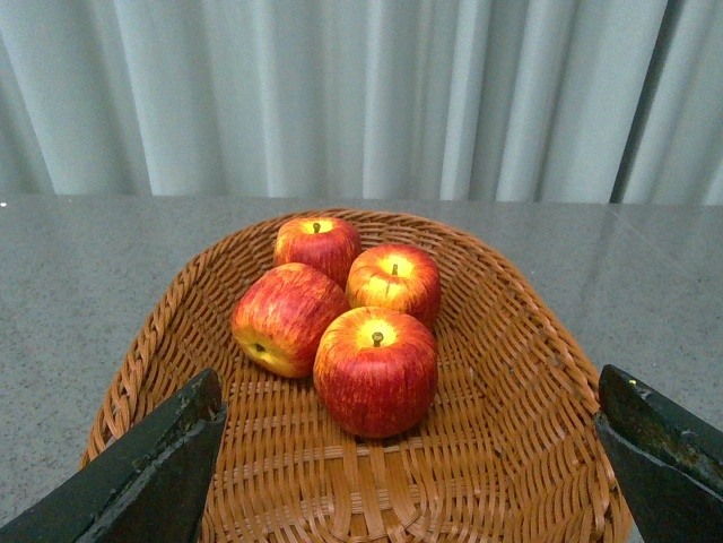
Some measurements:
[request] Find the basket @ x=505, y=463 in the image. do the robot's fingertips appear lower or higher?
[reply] higher
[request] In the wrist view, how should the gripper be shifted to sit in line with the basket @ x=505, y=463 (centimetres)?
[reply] 6.7 to the right, 13.8 down
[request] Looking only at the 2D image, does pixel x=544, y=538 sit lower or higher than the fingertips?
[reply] lower
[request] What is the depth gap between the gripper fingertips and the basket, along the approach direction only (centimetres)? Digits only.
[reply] 7.8
